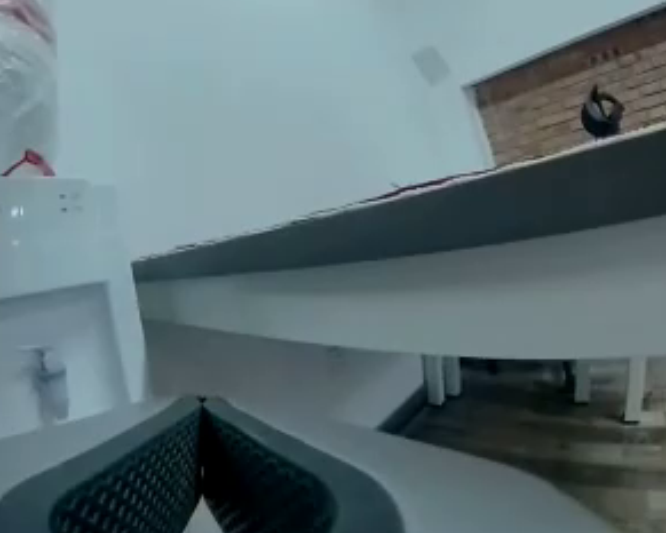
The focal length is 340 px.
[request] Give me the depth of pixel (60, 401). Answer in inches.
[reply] It's about 8.9 inches away.
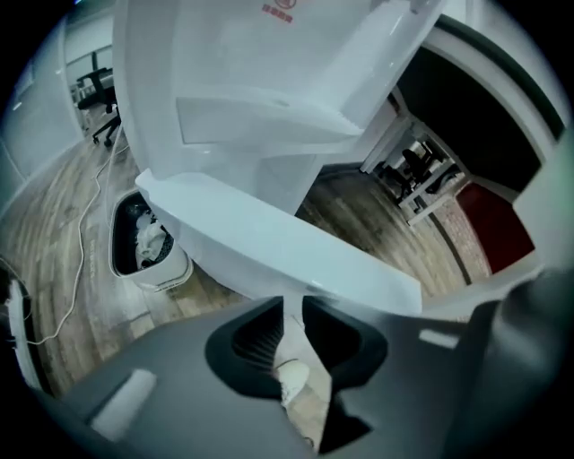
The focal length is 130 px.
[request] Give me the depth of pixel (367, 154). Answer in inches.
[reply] It's about 43.1 inches away.
